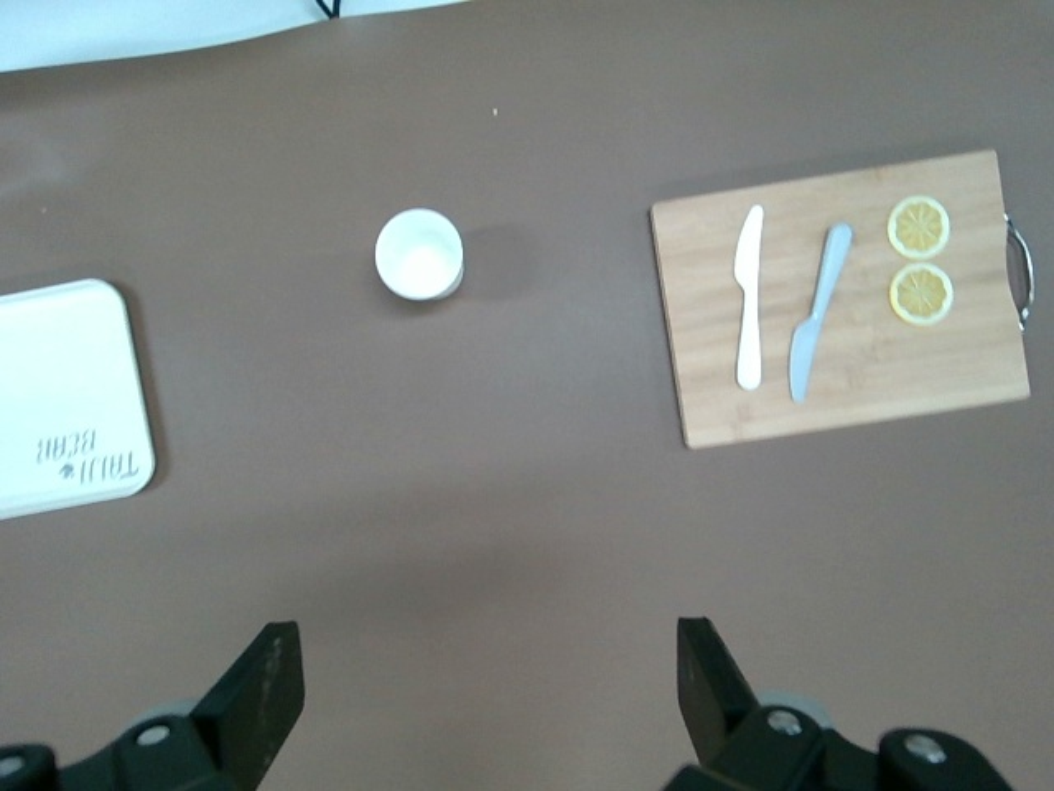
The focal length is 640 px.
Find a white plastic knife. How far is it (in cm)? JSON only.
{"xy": [748, 251], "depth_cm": 60.7}
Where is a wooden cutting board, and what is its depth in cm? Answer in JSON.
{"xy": [880, 369], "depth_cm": 60.8}
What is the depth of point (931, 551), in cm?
62.0
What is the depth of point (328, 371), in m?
0.64
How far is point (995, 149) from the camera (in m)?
0.61
